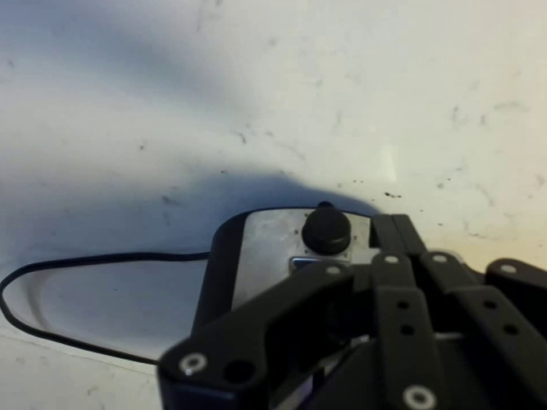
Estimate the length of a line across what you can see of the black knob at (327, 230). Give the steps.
Real size ≈ 2.8 cm
Endpoints: (301, 230), (350, 230)
Size in the image = 350 - 301 = 49 px
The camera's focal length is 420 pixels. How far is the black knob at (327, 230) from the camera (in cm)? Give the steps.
Depth = focal length × real size / size in the image = 420 × 2.8 / 49 = 24.0 cm
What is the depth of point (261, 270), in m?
0.232
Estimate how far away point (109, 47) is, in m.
0.209
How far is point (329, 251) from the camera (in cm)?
23.6
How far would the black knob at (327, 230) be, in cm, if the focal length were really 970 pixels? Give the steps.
Depth = focal length × real size / size in the image = 970 × 2.8 / 49 = 55.4 cm
